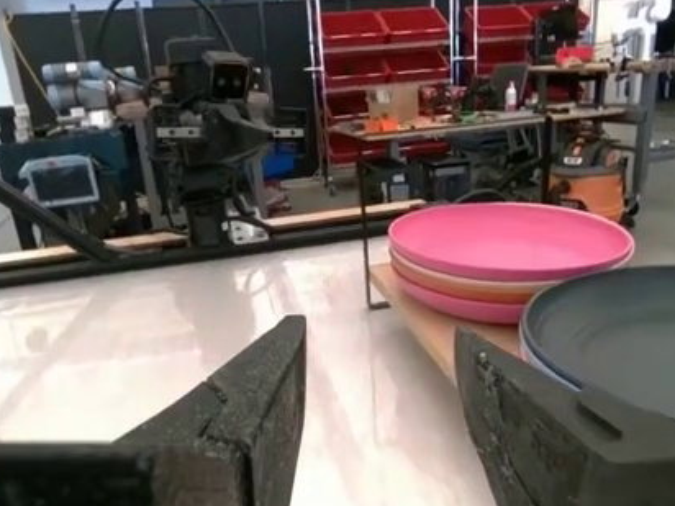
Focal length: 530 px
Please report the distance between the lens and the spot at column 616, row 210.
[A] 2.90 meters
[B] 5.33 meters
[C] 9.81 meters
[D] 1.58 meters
A
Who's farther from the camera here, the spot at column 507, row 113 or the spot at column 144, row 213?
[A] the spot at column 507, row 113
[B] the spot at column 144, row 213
A
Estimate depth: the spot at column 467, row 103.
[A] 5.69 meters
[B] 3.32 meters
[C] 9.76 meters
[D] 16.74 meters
B
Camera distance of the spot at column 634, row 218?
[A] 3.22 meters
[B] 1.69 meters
A
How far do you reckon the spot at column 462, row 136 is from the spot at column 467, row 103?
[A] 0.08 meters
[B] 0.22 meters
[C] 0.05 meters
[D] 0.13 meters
B
